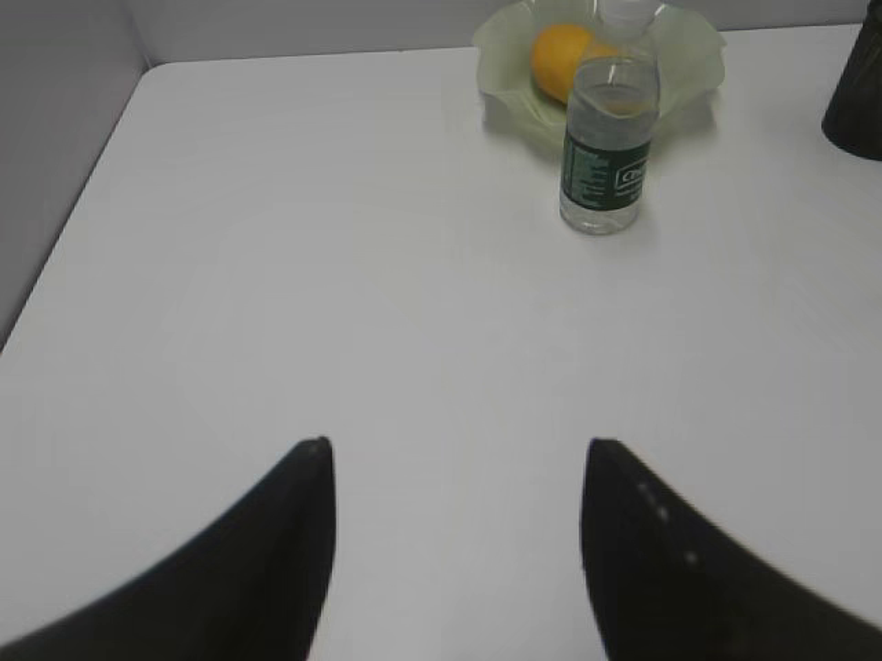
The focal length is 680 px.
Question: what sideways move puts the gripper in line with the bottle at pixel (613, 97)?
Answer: Close to 104 millimeters to the right.

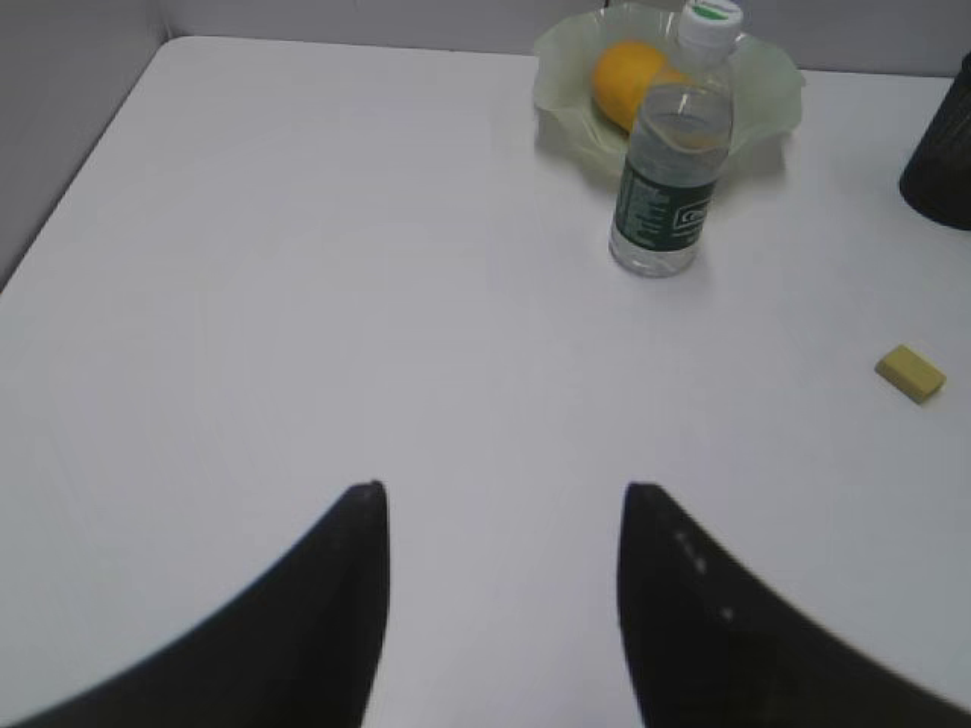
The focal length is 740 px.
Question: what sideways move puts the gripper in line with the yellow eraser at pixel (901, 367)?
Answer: Close to 242 millimeters to the right.

